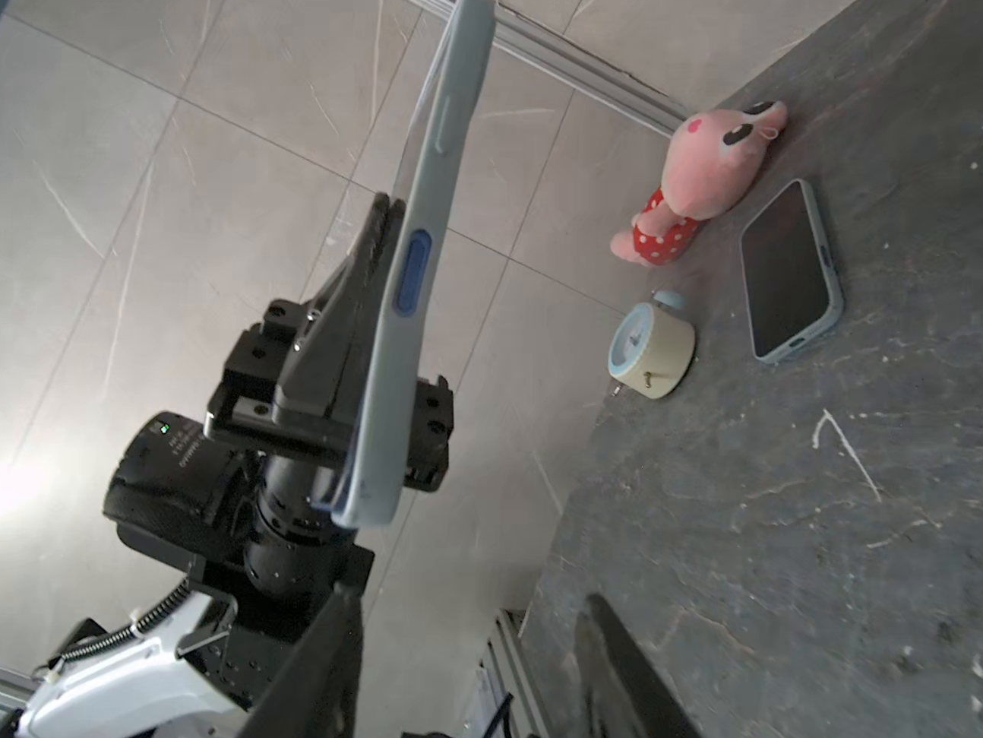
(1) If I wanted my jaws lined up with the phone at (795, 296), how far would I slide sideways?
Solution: 25.4 cm right.
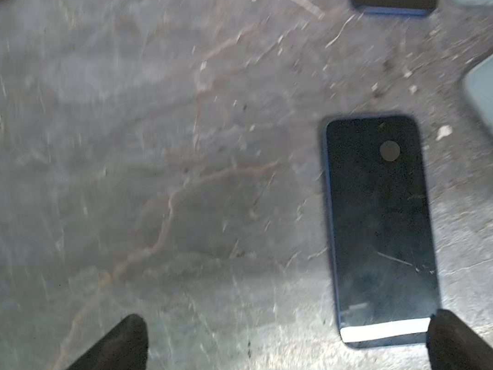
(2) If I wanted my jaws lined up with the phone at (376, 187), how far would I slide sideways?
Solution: 6.5 cm right.
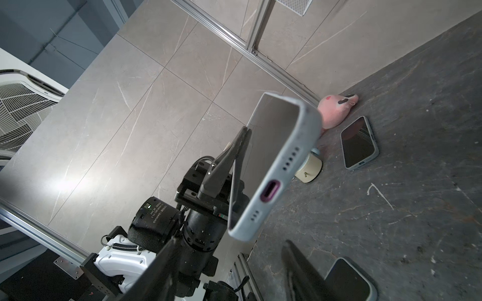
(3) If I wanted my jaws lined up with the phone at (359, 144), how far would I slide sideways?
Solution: 31.6 cm right.
